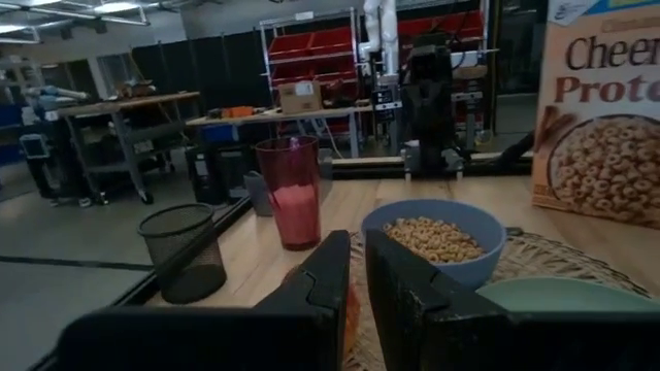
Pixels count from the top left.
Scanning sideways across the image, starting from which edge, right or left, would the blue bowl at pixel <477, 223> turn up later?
left
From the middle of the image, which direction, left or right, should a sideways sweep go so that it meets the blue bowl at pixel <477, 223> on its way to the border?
right
